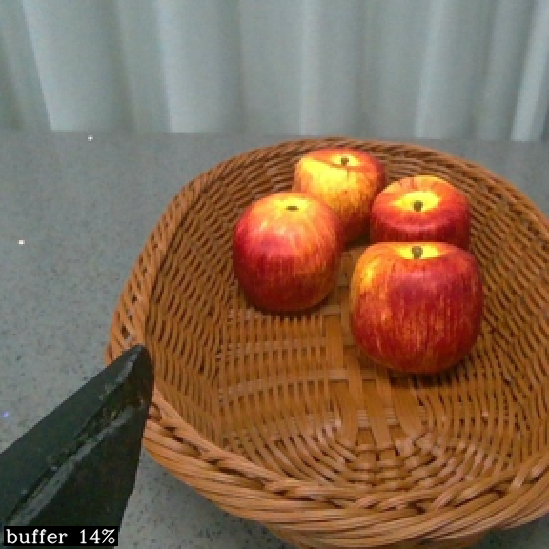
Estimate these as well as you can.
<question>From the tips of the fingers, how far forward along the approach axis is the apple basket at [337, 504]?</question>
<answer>Roughly 0.027 m</answer>
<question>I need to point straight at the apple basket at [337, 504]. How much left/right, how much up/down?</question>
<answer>Left by 0.004 m, then down by 0.085 m</answer>
